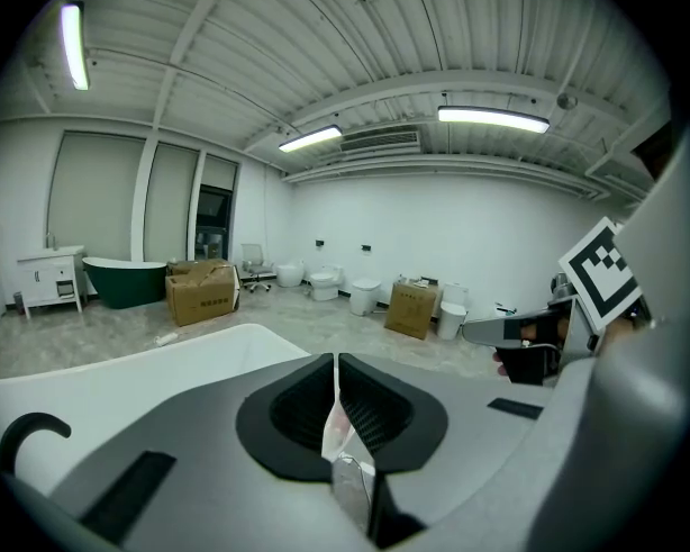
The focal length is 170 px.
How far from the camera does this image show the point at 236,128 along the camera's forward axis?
2.028m

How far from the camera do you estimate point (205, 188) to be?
96.54 inches

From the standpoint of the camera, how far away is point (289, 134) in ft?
7.657

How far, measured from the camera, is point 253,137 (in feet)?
7.677

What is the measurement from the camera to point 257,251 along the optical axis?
3234mm

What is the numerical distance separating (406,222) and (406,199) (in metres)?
0.400

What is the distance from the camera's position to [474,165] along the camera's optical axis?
5.843ft

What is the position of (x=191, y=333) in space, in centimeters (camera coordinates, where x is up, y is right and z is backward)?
(-61.4, -159.5, -134.4)

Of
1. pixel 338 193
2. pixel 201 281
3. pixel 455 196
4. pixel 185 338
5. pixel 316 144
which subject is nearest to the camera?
pixel 185 338

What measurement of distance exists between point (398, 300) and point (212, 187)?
154.91 inches

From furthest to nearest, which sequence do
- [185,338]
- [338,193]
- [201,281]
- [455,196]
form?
[338,193] → [455,196] → [201,281] → [185,338]

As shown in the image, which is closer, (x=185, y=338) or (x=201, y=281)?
(x=185, y=338)

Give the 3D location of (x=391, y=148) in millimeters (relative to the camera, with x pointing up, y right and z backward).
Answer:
(1943, 734, -2195)

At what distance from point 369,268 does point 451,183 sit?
2043mm

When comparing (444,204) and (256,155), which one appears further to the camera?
(256,155)

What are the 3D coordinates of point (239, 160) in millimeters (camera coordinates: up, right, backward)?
(2450, -2192, -2773)

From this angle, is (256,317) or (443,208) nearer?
(256,317)

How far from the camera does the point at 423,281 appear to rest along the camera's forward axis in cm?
251.2

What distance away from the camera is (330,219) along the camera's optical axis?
11.701 ft

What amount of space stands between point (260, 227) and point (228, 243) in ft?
2.606

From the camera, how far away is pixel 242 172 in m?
2.893

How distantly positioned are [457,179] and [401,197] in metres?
0.978

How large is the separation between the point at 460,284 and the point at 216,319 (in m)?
3.455
